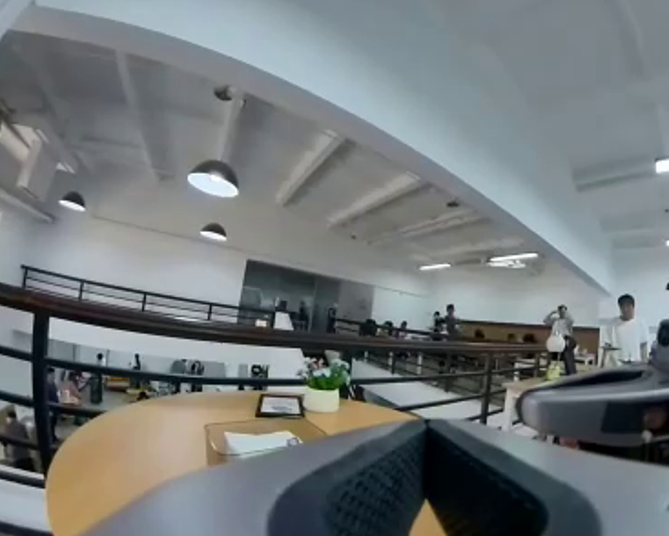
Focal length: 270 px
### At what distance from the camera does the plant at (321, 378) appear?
88 cm.

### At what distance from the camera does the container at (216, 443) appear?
43 cm.

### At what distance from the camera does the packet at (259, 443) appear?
46 cm.

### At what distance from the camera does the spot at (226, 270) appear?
598 cm.

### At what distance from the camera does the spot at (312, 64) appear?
132 cm.

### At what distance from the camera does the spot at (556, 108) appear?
215 cm.

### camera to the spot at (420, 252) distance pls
648 cm.

